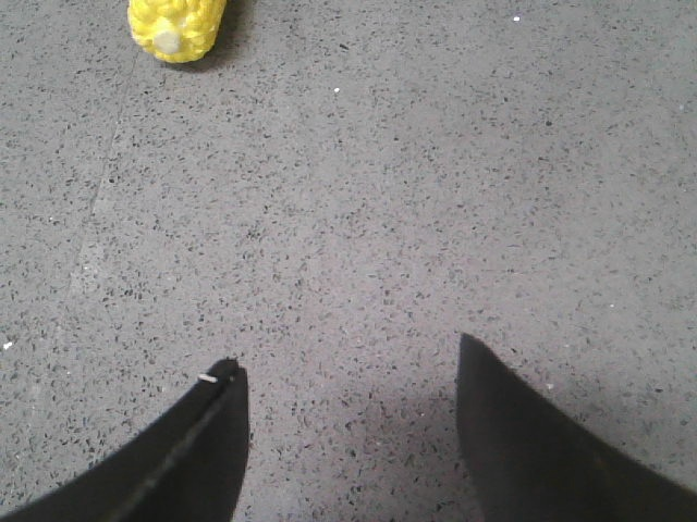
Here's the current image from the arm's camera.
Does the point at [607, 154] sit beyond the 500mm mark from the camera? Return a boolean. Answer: False
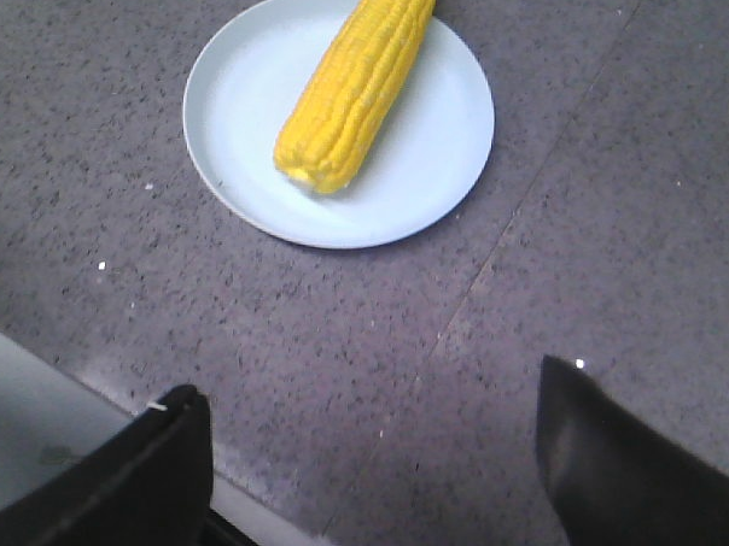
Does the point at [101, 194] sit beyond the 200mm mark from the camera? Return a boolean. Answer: True
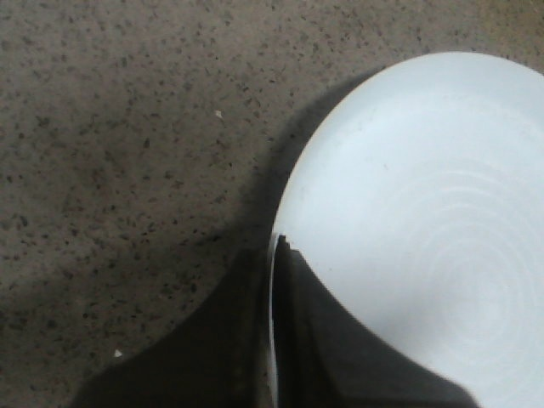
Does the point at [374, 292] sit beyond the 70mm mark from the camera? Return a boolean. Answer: True
